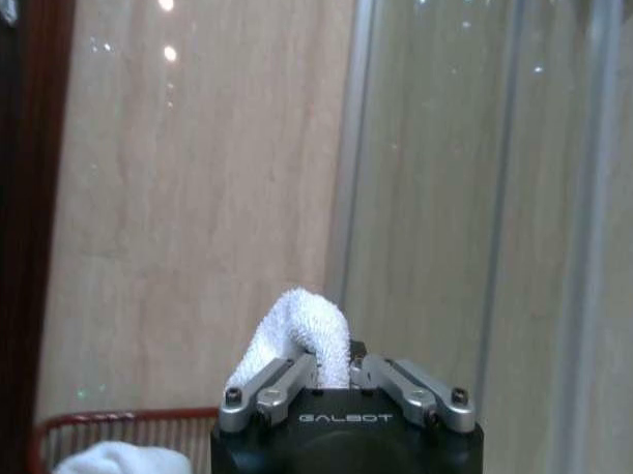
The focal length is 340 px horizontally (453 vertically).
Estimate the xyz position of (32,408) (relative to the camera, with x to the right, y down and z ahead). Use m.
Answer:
(-0.445, 0.202, 0.524)

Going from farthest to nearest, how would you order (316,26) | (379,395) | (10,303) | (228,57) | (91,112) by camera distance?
(316,26) → (228,57) → (91,112) → (10,303) → (379,395)

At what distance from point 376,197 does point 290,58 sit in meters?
0.275

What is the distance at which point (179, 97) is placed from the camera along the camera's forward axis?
60.7 centimetres

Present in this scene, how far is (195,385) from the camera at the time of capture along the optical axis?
626mm

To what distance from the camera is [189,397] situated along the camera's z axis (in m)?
0.623

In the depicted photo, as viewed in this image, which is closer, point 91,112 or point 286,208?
point 91,112

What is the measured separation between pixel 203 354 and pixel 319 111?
17.04 inches

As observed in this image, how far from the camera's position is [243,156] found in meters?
0.651

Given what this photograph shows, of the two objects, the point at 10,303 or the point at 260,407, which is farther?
the point at 10,303

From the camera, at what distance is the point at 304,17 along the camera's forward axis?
2.271ft

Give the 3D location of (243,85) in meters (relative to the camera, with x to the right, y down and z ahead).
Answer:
(-0.139, -0.220, 0.649)

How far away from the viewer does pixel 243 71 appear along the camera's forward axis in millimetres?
648

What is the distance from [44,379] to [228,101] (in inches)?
18.37

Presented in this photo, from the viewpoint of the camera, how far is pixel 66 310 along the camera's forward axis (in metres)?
0.550

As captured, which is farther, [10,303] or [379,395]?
[10,303]

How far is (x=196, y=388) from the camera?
2.056ft

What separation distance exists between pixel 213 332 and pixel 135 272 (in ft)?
0.525

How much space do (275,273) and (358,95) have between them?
1.077 feet

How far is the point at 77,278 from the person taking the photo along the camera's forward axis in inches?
21.84

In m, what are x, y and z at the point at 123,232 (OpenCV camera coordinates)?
(-0.332, -0.006, 0.578)

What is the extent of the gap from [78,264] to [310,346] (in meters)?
0.544

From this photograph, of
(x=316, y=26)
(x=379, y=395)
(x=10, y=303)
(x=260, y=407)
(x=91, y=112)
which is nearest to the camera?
(x=260, y=407)
